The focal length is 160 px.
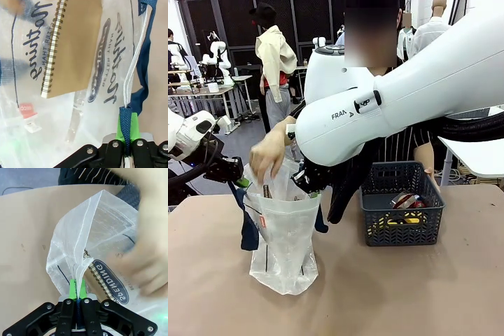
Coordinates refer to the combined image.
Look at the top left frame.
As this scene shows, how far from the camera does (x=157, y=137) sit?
1.043 feet

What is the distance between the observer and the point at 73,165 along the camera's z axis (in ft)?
0.28

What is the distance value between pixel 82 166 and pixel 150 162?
0.04 metres

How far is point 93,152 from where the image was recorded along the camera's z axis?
0.10m

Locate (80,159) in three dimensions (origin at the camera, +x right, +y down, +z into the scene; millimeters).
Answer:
(-3, 47, 91)

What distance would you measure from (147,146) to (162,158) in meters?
0.01

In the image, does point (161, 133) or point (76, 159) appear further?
point (161, 133)

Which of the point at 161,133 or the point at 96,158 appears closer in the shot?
the point at 96,158

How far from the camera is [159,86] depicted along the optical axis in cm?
31.9

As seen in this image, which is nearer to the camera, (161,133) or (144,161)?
(144,161)

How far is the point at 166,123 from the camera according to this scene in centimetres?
31.3

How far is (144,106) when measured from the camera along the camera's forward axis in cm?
32.7

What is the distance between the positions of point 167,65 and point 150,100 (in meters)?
0.09

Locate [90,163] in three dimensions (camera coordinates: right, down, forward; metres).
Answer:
(0.004, 0.051, 0.093)

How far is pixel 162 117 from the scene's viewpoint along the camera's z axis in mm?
316

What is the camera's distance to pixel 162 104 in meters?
0.32

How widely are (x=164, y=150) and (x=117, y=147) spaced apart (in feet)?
0.10
